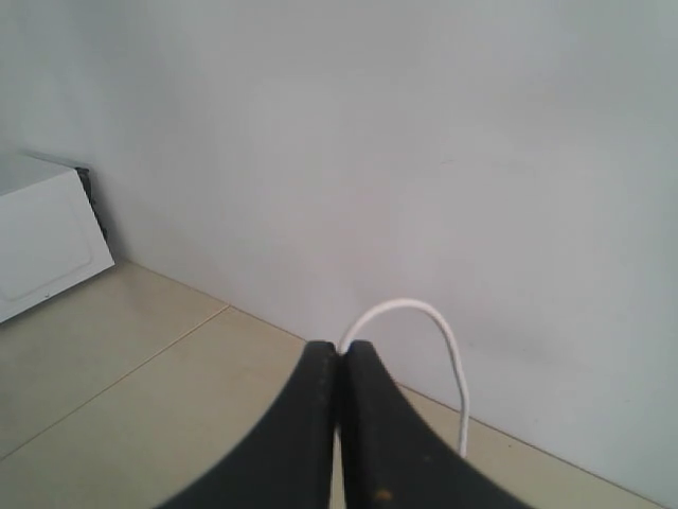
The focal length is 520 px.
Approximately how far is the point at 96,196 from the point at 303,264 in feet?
2.276

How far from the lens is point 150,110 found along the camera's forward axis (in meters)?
0.885

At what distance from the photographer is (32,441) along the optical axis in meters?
0.789

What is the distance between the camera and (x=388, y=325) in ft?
2.354

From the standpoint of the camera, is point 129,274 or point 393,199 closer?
point 393,199

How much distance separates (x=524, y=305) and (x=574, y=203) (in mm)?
135

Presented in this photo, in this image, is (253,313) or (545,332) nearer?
(545,332)

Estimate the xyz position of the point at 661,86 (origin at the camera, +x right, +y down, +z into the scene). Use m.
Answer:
(0.234, -0.106, 0.380)

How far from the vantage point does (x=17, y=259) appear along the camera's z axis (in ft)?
3.613

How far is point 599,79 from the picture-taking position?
0.406m

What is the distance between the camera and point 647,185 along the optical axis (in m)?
0.417

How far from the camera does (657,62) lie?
37.6 centimetres

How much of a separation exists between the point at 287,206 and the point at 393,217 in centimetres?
19.3

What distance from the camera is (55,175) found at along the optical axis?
1124 millimetres

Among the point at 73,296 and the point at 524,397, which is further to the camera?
the point at 73,296

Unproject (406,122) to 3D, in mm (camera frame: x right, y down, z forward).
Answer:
(72, -116, 545)

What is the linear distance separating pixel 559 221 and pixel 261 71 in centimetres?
39.7
